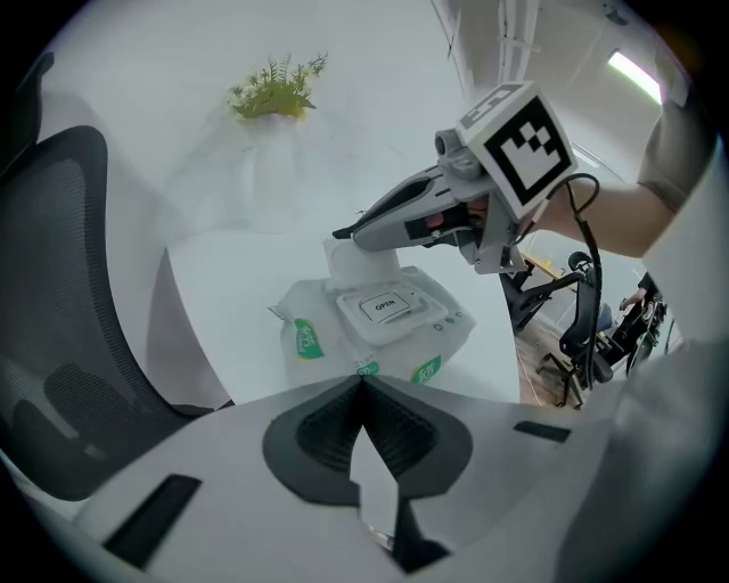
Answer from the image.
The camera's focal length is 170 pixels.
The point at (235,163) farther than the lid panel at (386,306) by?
13.3 centimeters
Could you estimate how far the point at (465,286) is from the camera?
34.0 centimeters
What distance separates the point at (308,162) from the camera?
43.2 centimeters
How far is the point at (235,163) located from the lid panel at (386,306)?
44.8 centimeters
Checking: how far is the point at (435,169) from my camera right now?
14.6 centimeters
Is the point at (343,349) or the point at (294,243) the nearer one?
the point at (343,349)
